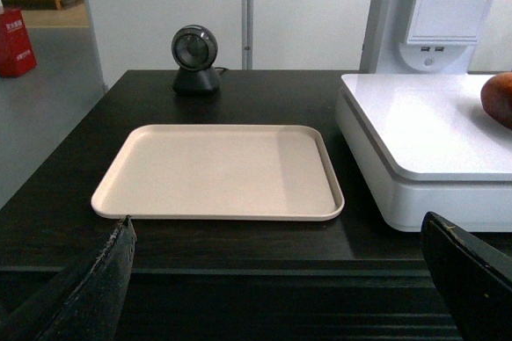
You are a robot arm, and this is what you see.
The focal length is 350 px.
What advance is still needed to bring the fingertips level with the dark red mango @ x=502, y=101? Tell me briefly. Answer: 29.7 centimetres or so.
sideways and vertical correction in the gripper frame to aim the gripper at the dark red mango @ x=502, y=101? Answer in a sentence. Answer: Go 28.6 centimetres right and 8.9 centimetres down.
